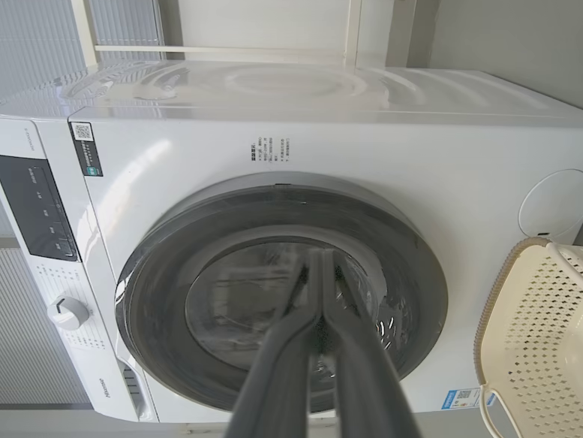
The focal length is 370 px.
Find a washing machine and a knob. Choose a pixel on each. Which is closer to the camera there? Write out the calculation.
Washing machine: at (182, 169), depth ≈ 43.0 cm
Knob: at (66, 310), depth ≈ 51.9 cm
Comparison: 43.0 < 51.9
Closer to the camera: washing machine
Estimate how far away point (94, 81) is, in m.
0.56
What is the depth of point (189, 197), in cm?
44.2
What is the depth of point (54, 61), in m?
1.10
